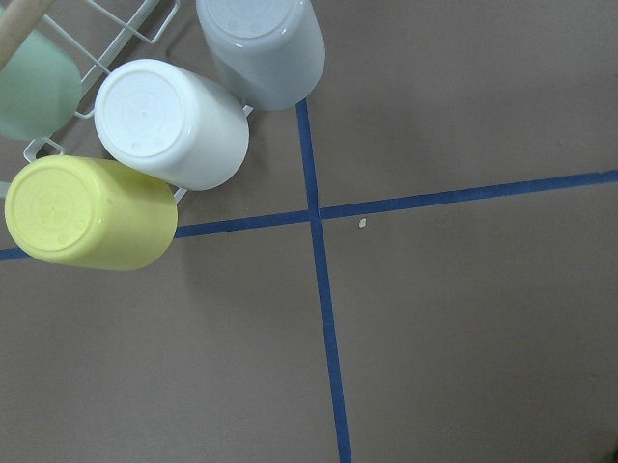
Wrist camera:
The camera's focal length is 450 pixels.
distance between the surface at (102, 338) and the surface at (214, 262) (m) ... 0.12
the surface at (17, 97) → the surface at (76, 74) length (m) ... 0.06
closer to viewer the surface at (256, 71) vs the surface at (214, 262) ... surface at (256, 71)
the surface at (76, 74) depth (from camera) (m) ... 0.32
true distance the surface at (256, 71) to the surface at (18, 220) (m) ... 0.15
